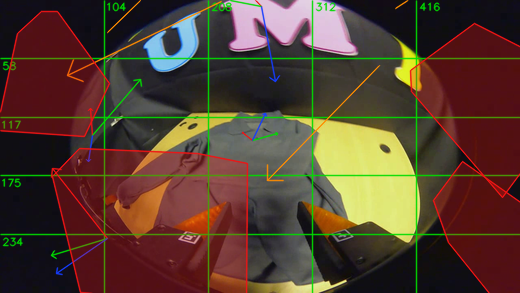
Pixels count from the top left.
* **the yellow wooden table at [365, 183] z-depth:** 26.2 cm.
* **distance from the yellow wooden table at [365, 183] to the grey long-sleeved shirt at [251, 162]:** 33.5 cm.
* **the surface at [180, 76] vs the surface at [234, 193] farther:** The surface at [180, 76].
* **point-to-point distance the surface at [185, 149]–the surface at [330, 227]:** 45.5 cm.
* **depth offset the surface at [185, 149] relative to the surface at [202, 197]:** 10.9 cm.
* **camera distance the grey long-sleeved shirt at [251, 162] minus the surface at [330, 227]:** 28.3 cm.
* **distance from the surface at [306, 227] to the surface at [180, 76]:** 67.9 cm.
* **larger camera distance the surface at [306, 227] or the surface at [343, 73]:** The surface at [343, 73].
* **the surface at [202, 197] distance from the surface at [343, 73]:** 57.5 cm.
